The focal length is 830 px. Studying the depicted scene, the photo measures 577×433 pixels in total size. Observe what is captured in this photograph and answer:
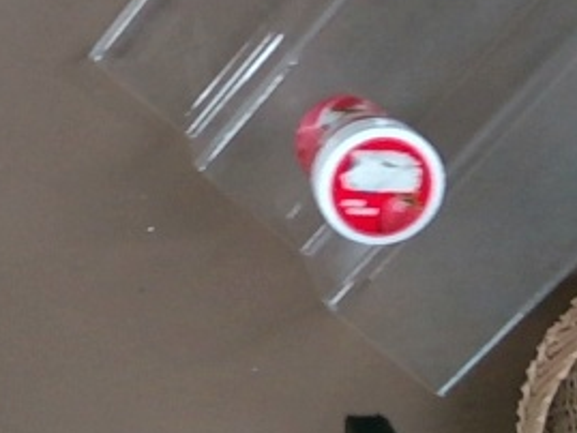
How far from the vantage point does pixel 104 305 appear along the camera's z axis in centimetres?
55.7

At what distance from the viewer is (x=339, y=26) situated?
49.3 cm

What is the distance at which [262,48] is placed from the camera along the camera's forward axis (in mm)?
513

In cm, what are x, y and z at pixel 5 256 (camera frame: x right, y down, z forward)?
(-18.9, 2.7, 53.6)

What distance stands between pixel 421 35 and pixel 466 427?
0.284 metres

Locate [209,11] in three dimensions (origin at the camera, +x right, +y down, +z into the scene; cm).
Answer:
(-4.9, -12.6, 50.1)

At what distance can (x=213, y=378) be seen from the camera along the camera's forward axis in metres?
0.585

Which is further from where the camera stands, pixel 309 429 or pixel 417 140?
pixel 309 429

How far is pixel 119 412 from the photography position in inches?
23.00

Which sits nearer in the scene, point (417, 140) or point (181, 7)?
point (417, 140)

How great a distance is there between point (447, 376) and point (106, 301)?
0.236 m

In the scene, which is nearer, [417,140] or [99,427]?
[417,140]

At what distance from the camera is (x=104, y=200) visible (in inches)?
20.98

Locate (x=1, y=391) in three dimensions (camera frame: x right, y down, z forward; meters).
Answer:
(-0.201, 0.123, 0.568)

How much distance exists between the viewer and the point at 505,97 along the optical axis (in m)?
0.449

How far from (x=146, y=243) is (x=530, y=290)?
0.242 m

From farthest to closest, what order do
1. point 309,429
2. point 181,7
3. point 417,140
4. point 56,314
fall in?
point 309,429 > point 56,314 > point 181,7 > point 417,140

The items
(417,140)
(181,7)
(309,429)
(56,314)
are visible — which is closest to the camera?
(417,140)

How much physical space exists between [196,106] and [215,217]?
0.076 metres

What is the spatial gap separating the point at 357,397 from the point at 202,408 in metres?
0.108

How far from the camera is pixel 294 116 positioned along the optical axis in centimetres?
47.7

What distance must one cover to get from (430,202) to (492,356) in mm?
264

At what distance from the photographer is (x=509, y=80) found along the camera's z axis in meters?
0.465
